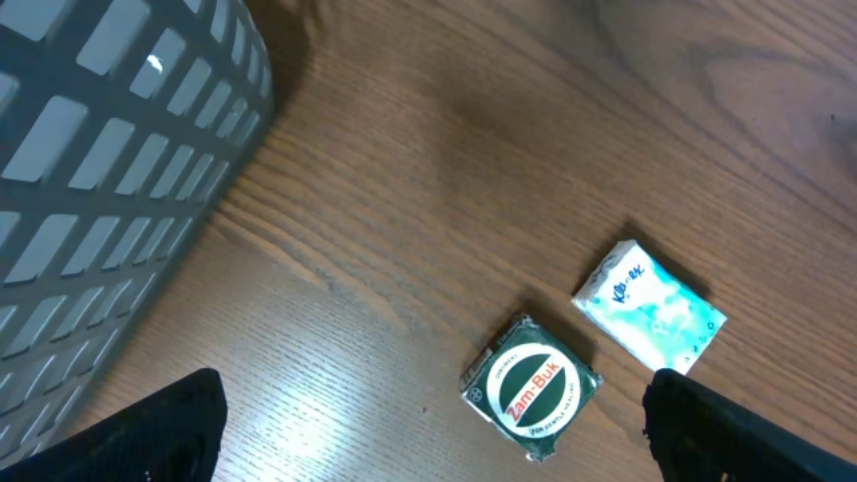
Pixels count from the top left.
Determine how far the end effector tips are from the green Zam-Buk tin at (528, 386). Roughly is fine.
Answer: 7 inches.
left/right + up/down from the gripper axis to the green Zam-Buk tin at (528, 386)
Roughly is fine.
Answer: Right by 2 inches; down by 5 inches.
